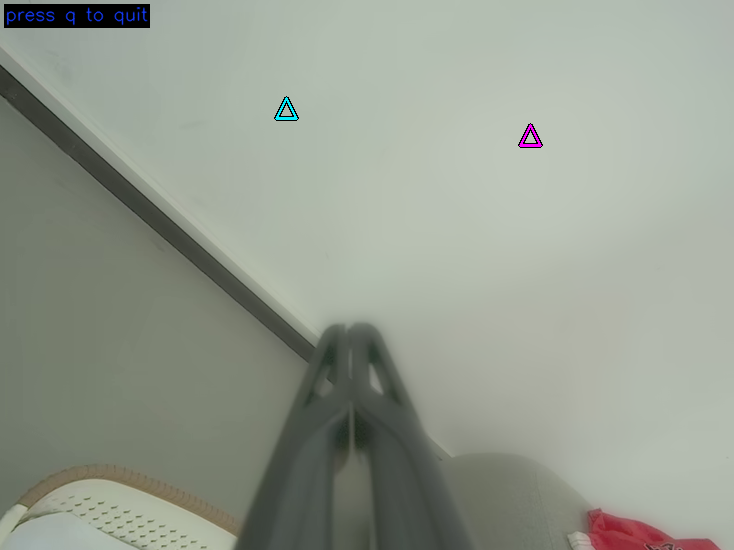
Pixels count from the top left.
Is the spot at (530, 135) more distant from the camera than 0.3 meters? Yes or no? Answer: yes
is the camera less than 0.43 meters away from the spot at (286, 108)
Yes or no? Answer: no
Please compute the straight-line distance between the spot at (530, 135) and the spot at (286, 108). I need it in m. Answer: 0.326 meters
